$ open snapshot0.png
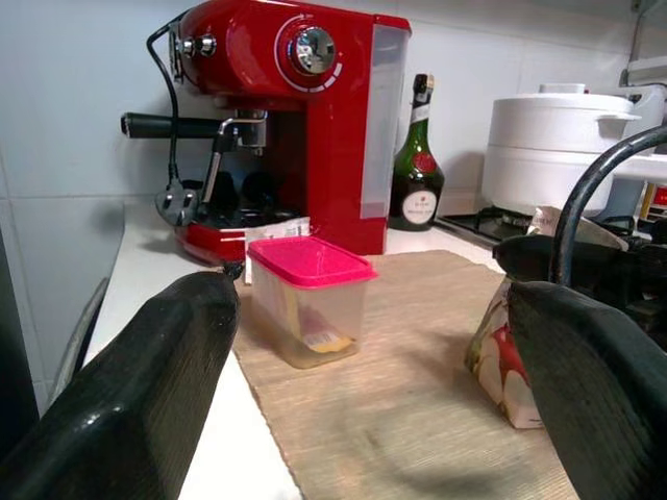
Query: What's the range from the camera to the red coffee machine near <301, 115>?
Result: Roughly 47.1 centimeters from the viewpoint.
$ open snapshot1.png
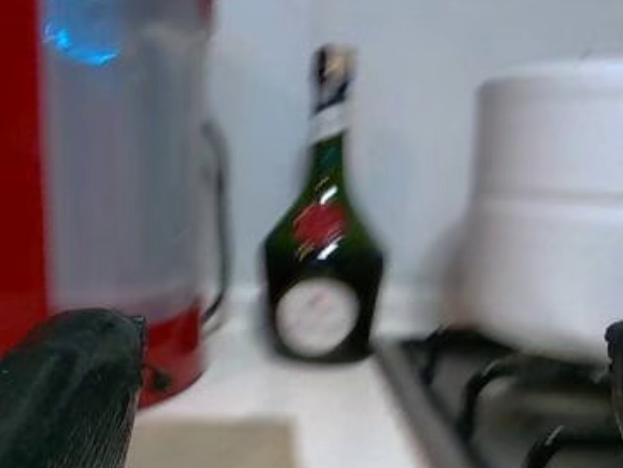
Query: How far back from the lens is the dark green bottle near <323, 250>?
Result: 51.2 centimeters.
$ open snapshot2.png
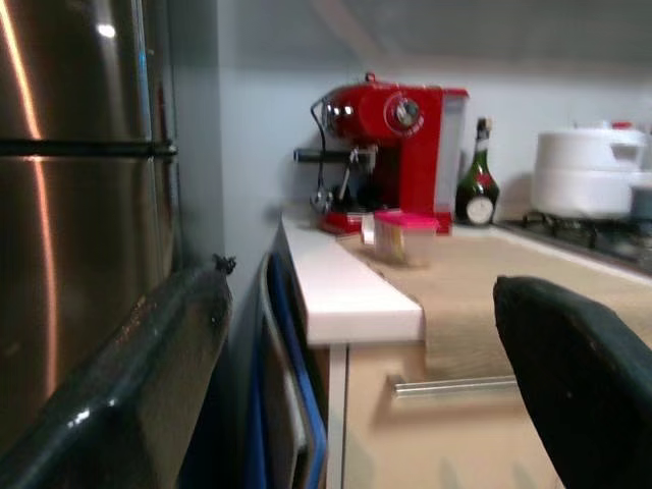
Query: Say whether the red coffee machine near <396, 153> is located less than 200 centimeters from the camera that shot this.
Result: Yes.
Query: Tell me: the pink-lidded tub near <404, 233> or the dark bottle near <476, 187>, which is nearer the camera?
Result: The pink-lidded tub.
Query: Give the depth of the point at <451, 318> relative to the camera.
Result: About 41.4 centimeters.
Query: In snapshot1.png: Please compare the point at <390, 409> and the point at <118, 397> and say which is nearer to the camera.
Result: the point at <118, 397>
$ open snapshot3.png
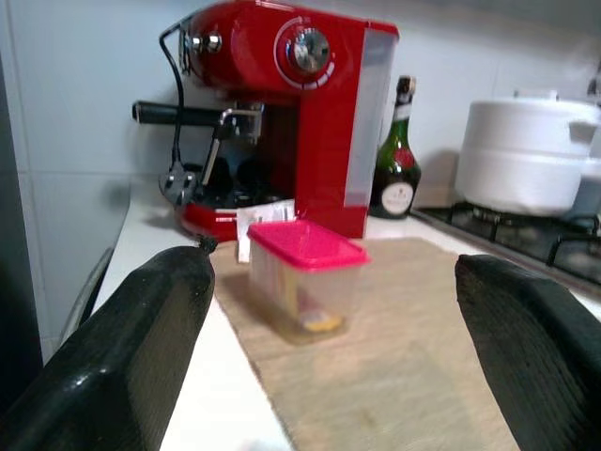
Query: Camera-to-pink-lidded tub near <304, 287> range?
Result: The pink-lidded tub near <304, 287> sits about 26.4 centimeters away.
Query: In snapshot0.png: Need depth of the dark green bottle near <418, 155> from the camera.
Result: It's about 65.6 centimeters away.
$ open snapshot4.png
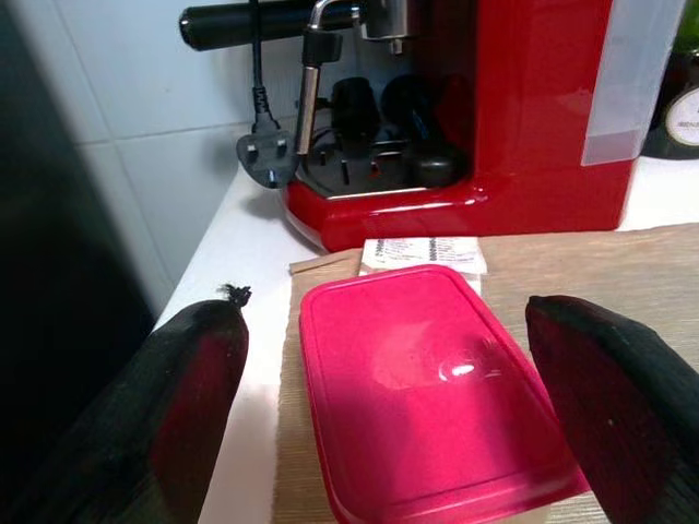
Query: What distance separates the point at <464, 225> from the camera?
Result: I'd estimate 29.1 centimeters.
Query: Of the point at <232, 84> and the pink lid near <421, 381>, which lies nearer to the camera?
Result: Should be the pink lid near <421, 381>.
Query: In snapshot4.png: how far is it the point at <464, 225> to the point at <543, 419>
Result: Around 19.2 centimeters, point to point.
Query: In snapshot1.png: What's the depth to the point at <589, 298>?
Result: Around 39.3 centimeters.
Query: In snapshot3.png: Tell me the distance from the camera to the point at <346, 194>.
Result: It's roughly 50.0 centimeters from the lens.
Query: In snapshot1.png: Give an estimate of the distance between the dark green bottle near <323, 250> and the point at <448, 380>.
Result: Somewhere around 13.1 centimeters.
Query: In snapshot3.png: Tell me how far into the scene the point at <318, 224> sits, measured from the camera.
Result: 49.7 centimeters, roughly.
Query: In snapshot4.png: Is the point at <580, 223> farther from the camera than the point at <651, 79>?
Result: Yes.
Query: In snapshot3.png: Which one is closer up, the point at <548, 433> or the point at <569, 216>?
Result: The point at <548, 433> sits closer.
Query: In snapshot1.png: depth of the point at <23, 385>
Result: Estimated at 6.9 centimeters.
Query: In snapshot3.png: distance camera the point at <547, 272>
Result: I'd say 46.0 centimeters.
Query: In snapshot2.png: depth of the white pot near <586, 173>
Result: I'd estimate 80.2 centimeters.
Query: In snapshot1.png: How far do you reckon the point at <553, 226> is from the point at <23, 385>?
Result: About 37.9 centimeters, straight-line.
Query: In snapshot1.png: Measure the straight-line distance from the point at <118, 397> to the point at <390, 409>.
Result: Just about 37.0 centimeters.
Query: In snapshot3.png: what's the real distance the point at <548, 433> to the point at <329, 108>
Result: Close to 43.1 centimeters.
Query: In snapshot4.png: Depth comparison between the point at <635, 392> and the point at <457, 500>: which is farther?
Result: The point at <457, 500> lies farther out.
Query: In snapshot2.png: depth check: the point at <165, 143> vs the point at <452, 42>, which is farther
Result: Looks like the point at <452, 42>.
